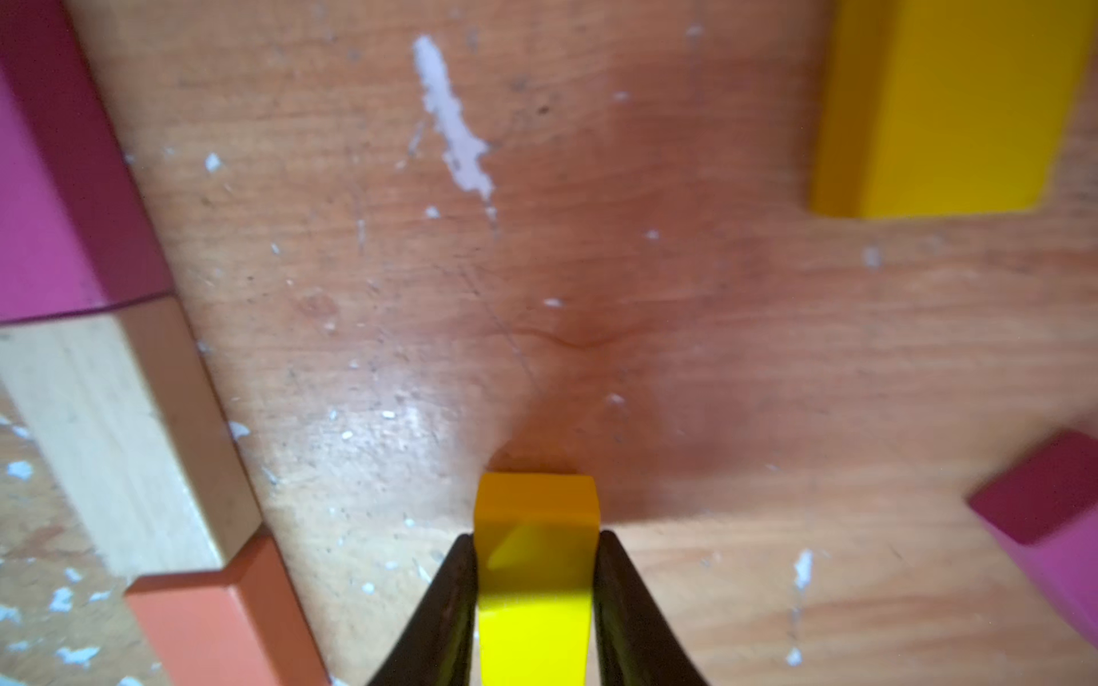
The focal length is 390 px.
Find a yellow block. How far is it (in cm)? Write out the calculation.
Location: (535, 515)
Edge pixels: (478, 579), (592, 579)
Span in the image = 592 − 478 = 114 px
True span ≈ 2.6 cm
Distance = focal length × true span / span in the image = 390 × 2.6 / 114 = 8.9 cm
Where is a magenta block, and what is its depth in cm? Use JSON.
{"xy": [82, 258], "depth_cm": 7.1}
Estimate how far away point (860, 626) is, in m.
0.117
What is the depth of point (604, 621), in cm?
8.4
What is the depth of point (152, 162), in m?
0.081
